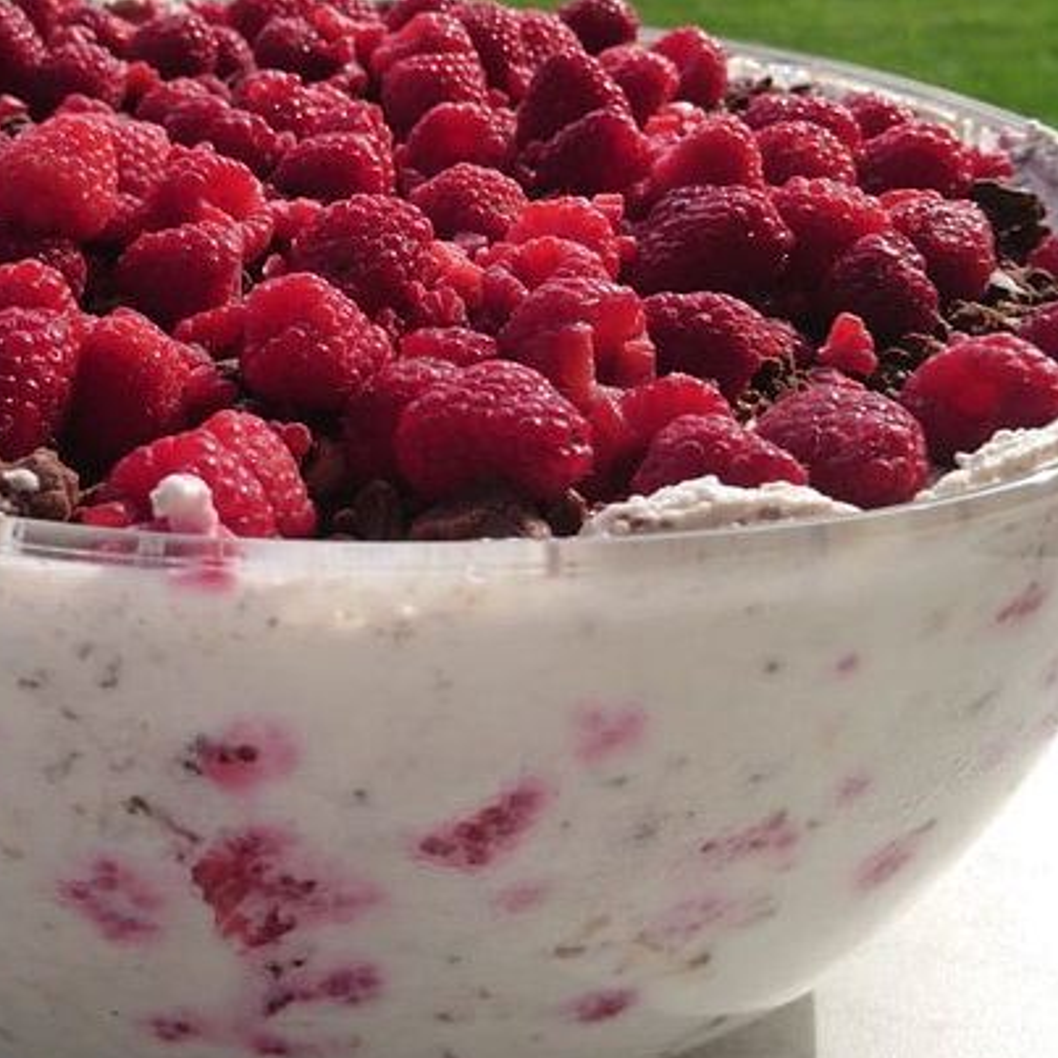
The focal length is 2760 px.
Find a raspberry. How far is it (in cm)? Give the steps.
Position in the image: (227, 471)
Endpoints: (124, 455), (311, 500)
Apparent span = √((311 - 124)² + (500 - 455)²) = 192 px
Actual span ≈ 2.5 cm
Depth = focal length · actual span / apparent span = 2760 · 2.5 / 192 = 35.9 cm
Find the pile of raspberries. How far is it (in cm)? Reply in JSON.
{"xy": [313, 266], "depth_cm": 42.3}
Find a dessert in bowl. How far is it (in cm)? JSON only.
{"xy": [311, 505], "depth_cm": 36.5}
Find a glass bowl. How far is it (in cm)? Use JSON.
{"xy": [295, 723], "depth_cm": 33.7}
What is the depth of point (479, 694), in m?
0.337
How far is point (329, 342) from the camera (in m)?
0.391
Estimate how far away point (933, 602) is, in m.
0.352
